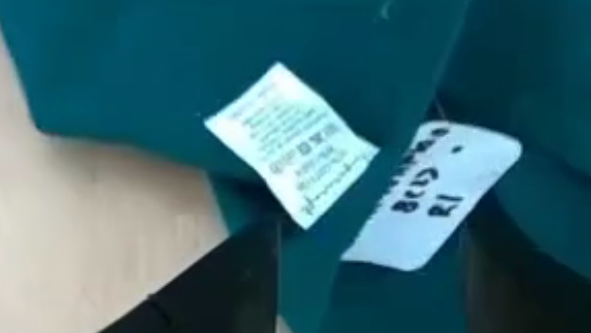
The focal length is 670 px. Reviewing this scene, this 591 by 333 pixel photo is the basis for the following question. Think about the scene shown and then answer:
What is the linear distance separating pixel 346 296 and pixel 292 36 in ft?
0.252

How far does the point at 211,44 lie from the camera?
0.197 meters

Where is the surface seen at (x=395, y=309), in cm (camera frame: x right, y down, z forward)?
(2.7, 3.9, 18.4)

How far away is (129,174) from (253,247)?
0.108 meters

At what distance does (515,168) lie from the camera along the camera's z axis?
0.667ft

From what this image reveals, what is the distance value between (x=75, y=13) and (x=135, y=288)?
87 mm

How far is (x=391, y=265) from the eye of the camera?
7.34 inches

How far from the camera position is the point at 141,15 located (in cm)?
20.3

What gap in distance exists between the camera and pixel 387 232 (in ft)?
0.613

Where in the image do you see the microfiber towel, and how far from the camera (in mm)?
(321,21), 200 mm

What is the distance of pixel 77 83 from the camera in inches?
7.65

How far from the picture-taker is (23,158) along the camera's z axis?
19.0 cm

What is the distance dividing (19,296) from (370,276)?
0.093 metres

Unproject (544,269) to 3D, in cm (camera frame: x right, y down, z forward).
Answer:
(3.2, 1.3, 8.5)

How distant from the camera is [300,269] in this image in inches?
7.04
